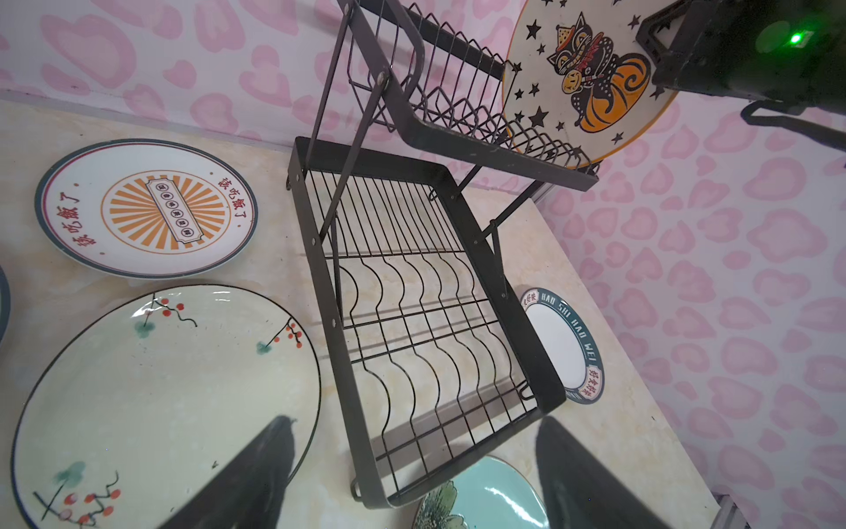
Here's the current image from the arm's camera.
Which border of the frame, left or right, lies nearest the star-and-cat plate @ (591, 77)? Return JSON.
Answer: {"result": "right"}
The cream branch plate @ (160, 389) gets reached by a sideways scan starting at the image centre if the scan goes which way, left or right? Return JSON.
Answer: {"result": "left"}
